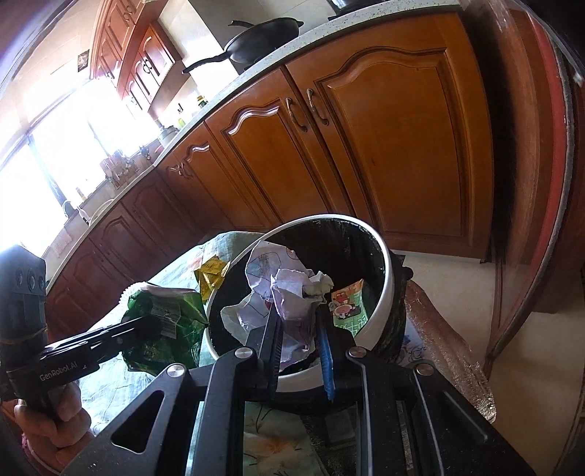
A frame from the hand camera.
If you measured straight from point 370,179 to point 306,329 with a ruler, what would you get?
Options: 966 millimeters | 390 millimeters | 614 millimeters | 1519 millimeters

614 millimeters

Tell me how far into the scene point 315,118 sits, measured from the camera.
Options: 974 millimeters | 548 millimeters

548 millimeters

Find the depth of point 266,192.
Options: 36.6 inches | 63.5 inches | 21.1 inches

36.6 inches

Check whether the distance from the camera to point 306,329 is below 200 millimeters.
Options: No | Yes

Yes

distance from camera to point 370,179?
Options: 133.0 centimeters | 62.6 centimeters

62.6 centimeters

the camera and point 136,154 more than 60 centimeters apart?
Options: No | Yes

Yes

